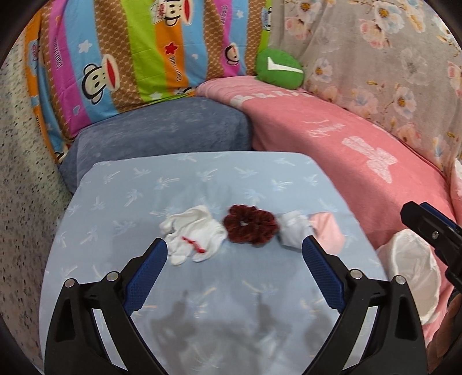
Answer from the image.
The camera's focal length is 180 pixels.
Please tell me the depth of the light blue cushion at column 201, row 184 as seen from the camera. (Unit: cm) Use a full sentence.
Relative to the camera, the light blue cushion at column 201, row 184 sits at a depth of 36.8 cm.
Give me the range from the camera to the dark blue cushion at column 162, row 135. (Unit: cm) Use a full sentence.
In this image, the depth of the dark blue cushion at column 162, row 135 is roughly 54.8 cm.
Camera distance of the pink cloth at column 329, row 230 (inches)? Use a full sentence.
Along the camera's viewing axis, the pink cloth at column 329, row 230 is 11.3 in out.
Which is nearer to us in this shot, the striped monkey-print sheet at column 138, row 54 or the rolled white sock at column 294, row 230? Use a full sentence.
Of the rolled white sock at column 294, row 230 and the striped monkey-print sheet at column 138, row 54, the one nearer the lens is the rolled white sock.
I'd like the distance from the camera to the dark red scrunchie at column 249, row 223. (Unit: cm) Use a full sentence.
From the viewpoint of this photo, the dark red scrunchie at column 249, row 223 is 27.5 cm away.
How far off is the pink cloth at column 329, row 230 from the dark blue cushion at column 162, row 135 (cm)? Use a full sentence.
Between the dark blue cushion at column 162, row 135 and the pink cloth at column 329, row 230, the distance is 55.8 cm.
